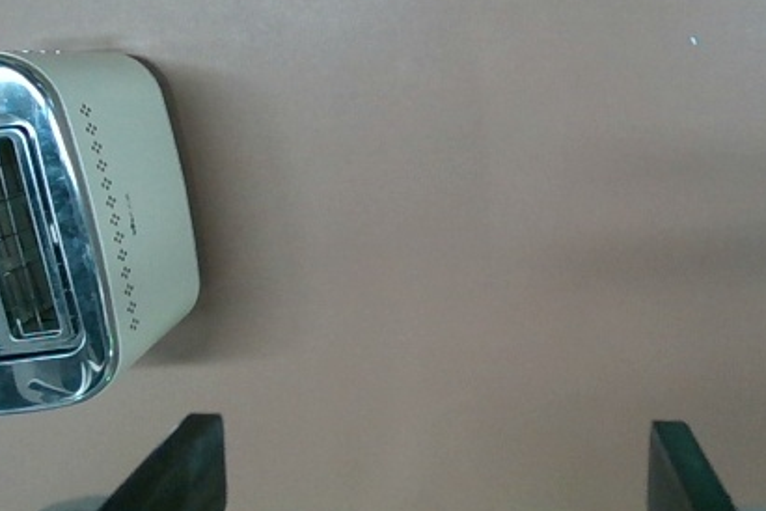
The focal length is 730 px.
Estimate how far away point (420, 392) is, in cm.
69.2
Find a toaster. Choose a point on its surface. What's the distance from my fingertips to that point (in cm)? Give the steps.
Where the fingertips would meet: at (437, 460), depth ≈ 16.4 cm
Toaster: at (53, 151), depth ≈ 47.5 cm
Ahead = object depth - fingertip depth = 47.5 - 16.4 = 31.1 cm
Right of the fingertips ≈ -27.4 cm
Down from the fingertips ≈ -8.5 cm
Distance = √(ahead² + right² + down²) = √(31.1² + (-27.4)² + (-8.5)²) = 42.3 cm
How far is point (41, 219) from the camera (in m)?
0.485
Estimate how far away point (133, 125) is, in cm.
56.2
